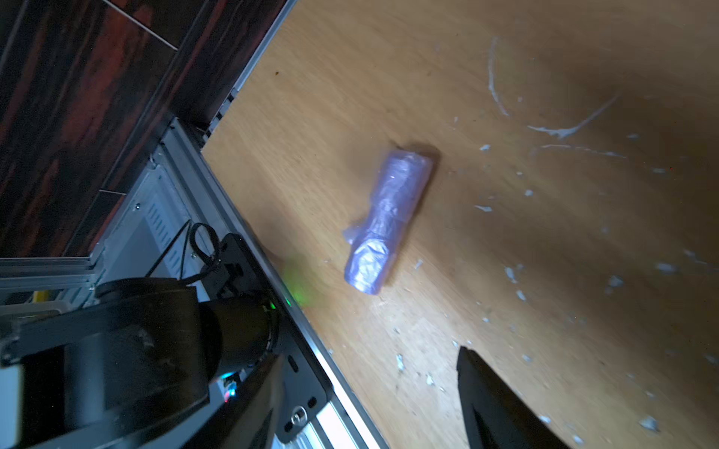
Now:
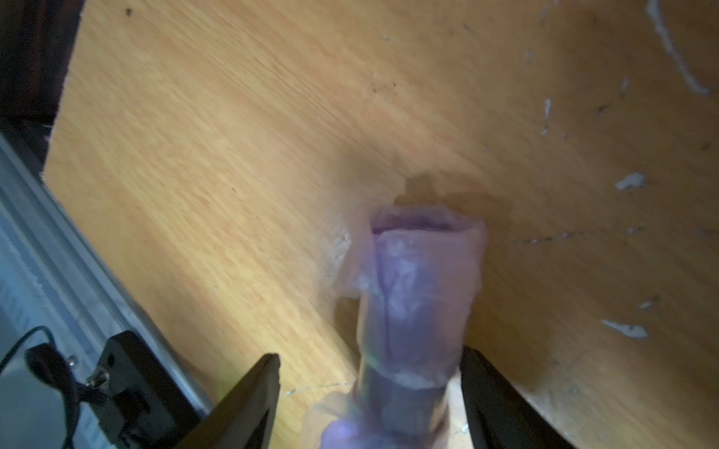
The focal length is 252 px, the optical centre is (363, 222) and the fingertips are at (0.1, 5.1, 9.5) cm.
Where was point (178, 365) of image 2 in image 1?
[262, 254]
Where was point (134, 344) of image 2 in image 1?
[239, 239]
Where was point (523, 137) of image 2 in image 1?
[446, 130]
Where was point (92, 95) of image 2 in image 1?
[245, 109]
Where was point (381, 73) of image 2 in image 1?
[391, 104]
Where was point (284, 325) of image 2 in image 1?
[330, 223]
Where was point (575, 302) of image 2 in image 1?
[464, 198]
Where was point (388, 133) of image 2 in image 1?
[392, 129]
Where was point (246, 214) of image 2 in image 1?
[319, 166]
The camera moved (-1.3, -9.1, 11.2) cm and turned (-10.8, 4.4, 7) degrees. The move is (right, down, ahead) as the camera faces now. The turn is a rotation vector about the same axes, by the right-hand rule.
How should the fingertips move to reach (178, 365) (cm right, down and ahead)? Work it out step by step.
In image 1: (262, 254)
Lens distortion: small
With the camera's turn undone = (262, 254) rotated by (10.8, -4.4, -7) degrees = (242, 220)
Shift in y = 220 - 365 = -145 px
Pixels from centre = 220 - 222 = -2 px
Depth = (focal length * move down - pixels from centre * move ahead) / shift = (252 * (-9.1) - (-2) * 11.2) / (-145) = (-2293.2 - (-22.4)) / (-145) = -2270.8 / (-145) = 15.7 cm
Right of the camera ≈ -11.7 cm
Down from the camera ≈ 8.3 cm
From the fingertips = (right, down, depth) - fingertips = (-11.7, 8.3, 15.7) - (0.1, 5.1, 9.5) = (-11.8, 3.2, 6.2) cm
Would closing now pinch that exact spot? no
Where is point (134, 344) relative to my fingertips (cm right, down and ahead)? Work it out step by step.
In image 1: (239, 239)
Lens distortion: small
With the camera's turn undone = (239, 239) rotated by (10.8, -4.4, -7) degrees = (214, 208)
Shift in y = 208 - 344 = -136 px
Pixels from centre = 208 - 222 = -14 px
Depth = (focal length * move down - pixels from centre * move ahead) / shift = (252 * (-9.1) - (-14) * 11.2) / (-136) = (-2293.2 - (-156.8)) / (-136) = -2136.4 / (-136) = 15.7 cm
Right of the camera ≈ -14.4 cm
Down from the camera ≈ 7.1 cm
From the fingertips = (right, down, depth) - fingertips = (-14.4, 7.1, 15.7) - (0.1, 5.1, 9.5) = (-14.5, 2.0, 6.2) cm
Would closing now pinch that exact spot? no
